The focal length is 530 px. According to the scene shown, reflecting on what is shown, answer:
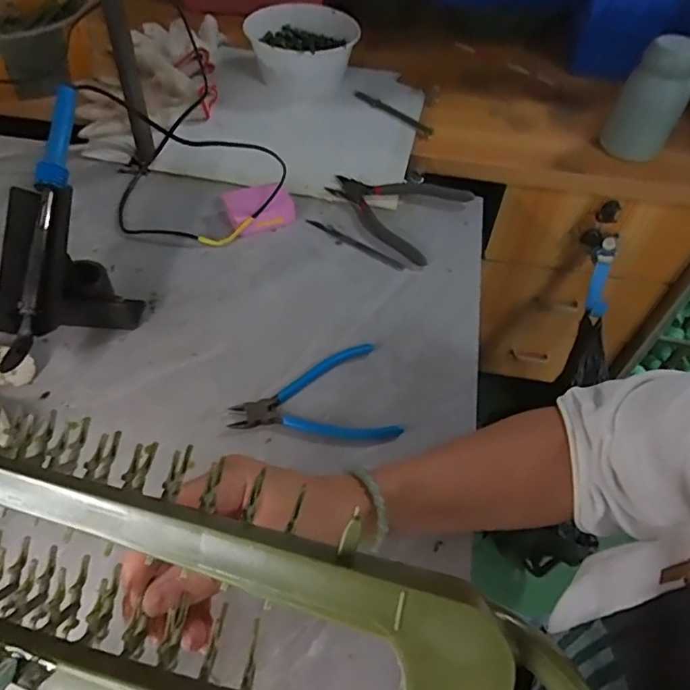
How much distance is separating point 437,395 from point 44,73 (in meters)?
0.731

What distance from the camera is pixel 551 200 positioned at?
769 millimetres

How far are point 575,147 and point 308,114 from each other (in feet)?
1.294

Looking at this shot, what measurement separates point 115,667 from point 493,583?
1048mm

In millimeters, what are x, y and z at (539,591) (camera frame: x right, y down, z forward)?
(397, 503, 1083)

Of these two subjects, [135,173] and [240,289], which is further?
[135,173]

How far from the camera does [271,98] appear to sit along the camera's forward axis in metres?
0.829

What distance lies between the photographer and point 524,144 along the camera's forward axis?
771mm

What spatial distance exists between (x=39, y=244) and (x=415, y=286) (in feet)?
1.210

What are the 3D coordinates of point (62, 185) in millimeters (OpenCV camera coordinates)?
(-263, -149, 494)

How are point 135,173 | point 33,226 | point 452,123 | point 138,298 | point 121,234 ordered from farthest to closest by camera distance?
point 452,123 > point 135,173 > point 121,234 > point 138,298 > point 33,226

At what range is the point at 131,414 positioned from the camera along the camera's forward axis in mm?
472

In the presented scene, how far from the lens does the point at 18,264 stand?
1.534ft

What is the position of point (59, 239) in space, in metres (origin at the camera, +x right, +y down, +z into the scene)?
(-0.259, -0.096, 0.481)

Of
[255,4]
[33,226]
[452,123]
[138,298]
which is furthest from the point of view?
[255,4]

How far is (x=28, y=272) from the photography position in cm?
46.7

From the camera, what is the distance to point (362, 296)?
22.51 inches

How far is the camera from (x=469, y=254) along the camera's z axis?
62.2cm

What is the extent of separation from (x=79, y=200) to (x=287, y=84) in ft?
1.165

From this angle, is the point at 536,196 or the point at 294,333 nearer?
the point at 294,333

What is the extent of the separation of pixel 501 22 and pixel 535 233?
1.177ft

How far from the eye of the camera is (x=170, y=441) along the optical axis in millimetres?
448

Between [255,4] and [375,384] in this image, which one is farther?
[255,4]
